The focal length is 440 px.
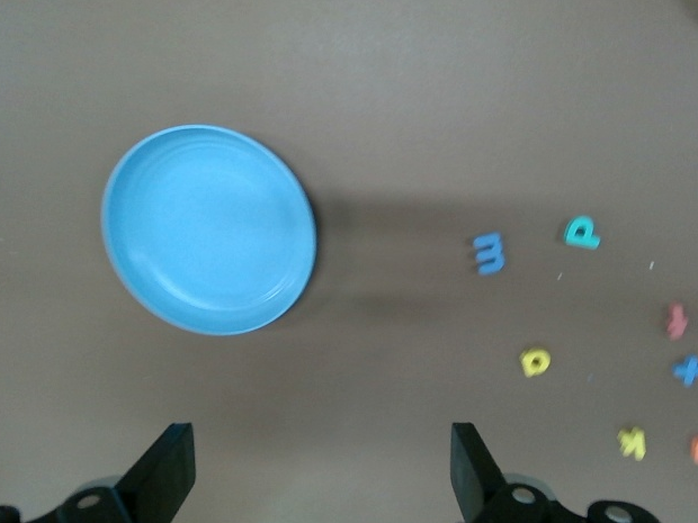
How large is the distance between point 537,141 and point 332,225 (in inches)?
7.75

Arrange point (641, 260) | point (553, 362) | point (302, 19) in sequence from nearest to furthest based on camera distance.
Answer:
1. point (302, 19)
2. point (641, 260)
3. point (553, 362)

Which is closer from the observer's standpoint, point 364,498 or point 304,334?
point 304,334

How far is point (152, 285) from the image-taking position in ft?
1.399

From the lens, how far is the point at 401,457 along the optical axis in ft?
1.599

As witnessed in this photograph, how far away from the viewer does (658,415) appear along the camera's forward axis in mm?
453

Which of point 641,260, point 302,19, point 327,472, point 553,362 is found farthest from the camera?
point 327,472

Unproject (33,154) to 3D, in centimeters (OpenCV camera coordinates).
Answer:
(-29.8, -10.1, 41.0)

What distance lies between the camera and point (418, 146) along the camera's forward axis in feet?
1.274

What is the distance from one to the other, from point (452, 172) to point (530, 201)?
3.06 inches

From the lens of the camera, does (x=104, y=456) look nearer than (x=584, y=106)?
No

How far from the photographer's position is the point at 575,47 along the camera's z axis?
35.7cm

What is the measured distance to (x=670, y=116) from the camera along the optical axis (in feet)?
1.208

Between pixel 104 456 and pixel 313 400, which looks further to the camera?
pixel 104 456

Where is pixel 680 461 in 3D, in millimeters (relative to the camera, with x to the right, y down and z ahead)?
(363, 219, 468)

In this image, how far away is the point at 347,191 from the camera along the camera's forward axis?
40.3 centimetres

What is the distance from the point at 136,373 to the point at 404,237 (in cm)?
32.7

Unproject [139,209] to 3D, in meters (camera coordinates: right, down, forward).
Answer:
(-0.197, -0.049, 0.409)

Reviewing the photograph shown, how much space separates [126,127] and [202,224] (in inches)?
4.29

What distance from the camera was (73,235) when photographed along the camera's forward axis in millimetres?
432

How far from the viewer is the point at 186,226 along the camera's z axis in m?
0.417

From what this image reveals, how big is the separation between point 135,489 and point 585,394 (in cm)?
46.2

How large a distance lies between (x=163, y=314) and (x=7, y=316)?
7.43 inches
